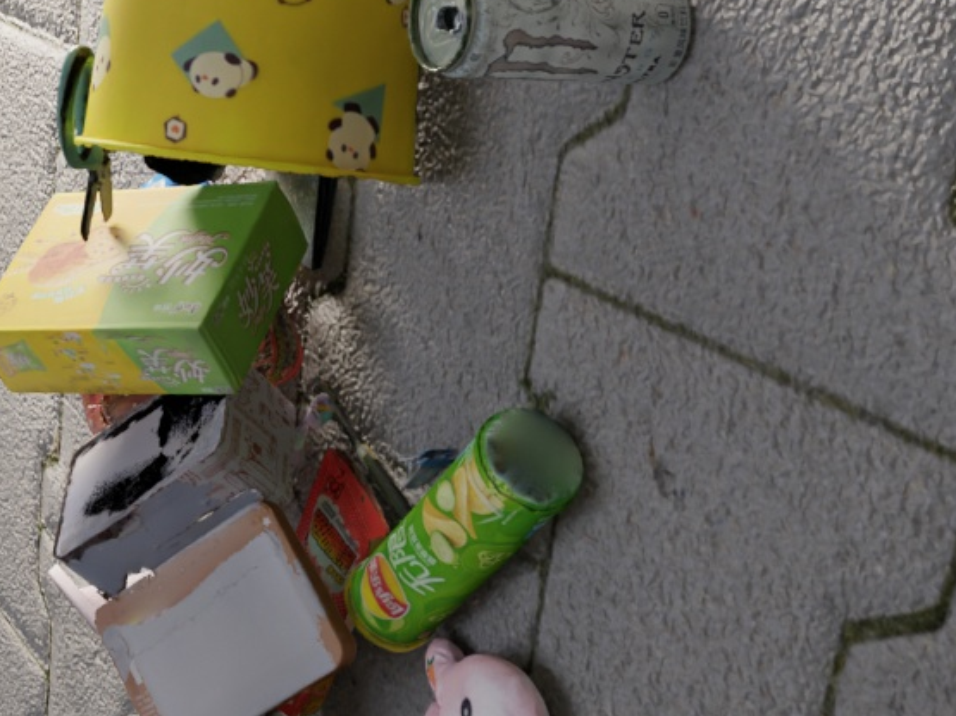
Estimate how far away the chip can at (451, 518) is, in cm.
101.6
